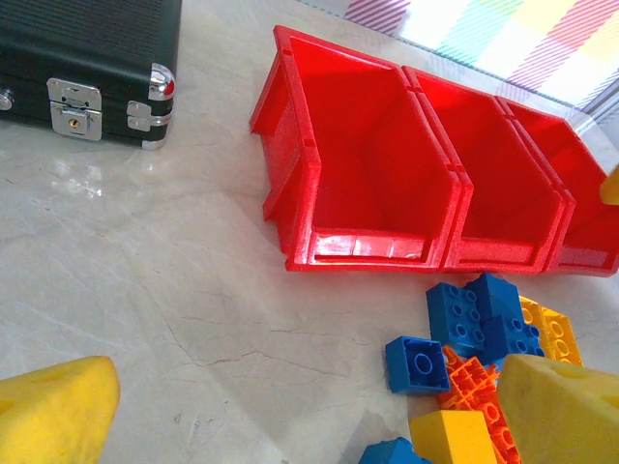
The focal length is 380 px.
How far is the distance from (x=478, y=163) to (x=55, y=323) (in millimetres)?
384

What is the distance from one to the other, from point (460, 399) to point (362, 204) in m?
0.167

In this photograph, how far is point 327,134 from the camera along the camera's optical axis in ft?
1.192

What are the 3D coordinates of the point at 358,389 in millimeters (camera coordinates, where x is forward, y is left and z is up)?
(237, -34, -98)

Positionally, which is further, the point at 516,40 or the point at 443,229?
the point at 516,40

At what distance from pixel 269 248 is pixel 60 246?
0.126m

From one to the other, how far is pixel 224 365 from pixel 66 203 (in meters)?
0.136

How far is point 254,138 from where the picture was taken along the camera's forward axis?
325 millimetres

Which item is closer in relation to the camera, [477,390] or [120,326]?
[120,326]

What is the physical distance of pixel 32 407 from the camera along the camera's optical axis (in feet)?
0.215

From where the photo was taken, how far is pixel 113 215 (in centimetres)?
23.5

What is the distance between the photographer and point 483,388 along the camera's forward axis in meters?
0.248

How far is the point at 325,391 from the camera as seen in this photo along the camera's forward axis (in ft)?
0.745

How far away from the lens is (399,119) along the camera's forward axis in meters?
0.320

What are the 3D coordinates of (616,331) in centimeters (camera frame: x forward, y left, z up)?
(38.6, -32.1, -10.0)

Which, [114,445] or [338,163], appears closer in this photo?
[114,445]

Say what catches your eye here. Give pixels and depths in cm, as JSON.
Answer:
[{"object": "blue lego", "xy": [418, 363], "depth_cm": 24.7}]

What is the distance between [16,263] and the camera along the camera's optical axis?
7.79 inches
